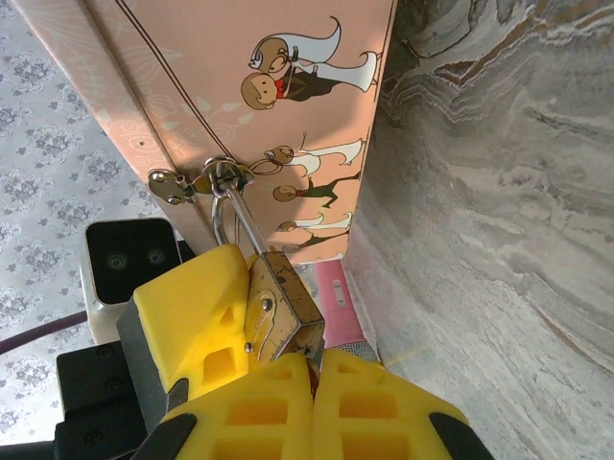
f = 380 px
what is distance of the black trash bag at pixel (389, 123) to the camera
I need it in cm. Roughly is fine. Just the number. no black trash bag visible
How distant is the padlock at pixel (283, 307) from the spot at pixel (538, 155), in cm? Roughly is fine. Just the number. 7
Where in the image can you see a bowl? bowl not found
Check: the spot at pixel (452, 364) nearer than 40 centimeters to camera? yes
